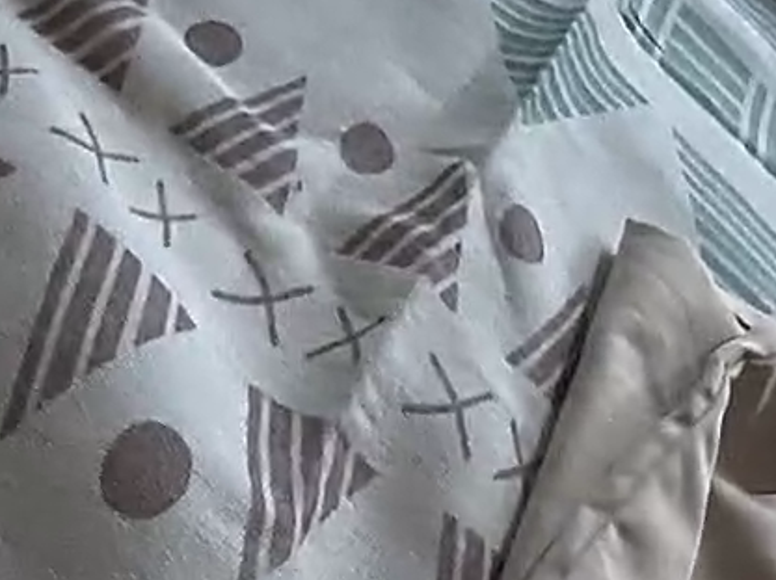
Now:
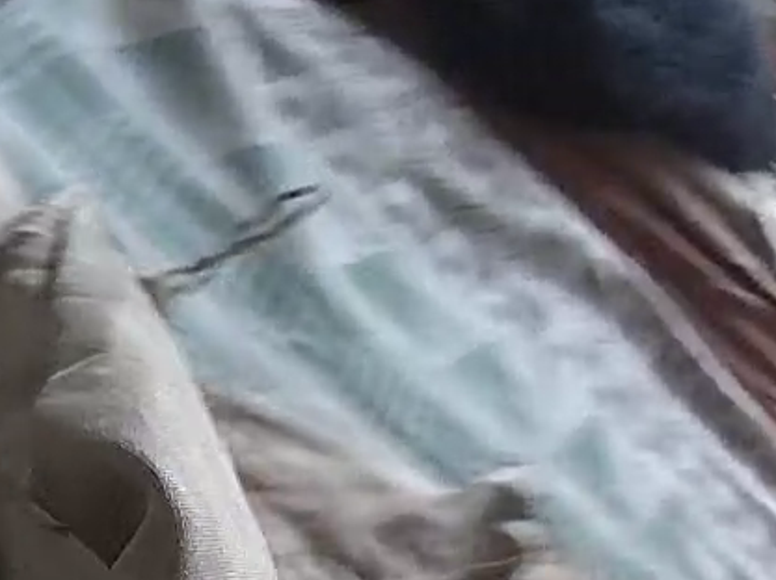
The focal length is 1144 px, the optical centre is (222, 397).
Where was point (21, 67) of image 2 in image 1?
[657, 27]
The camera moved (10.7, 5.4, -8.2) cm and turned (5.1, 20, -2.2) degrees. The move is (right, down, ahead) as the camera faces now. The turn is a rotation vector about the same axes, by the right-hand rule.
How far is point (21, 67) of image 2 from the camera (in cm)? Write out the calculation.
In image 1: (657, 27)
Lens distortion: too large to triangulate
Depth by eye ~ 47.0 cm
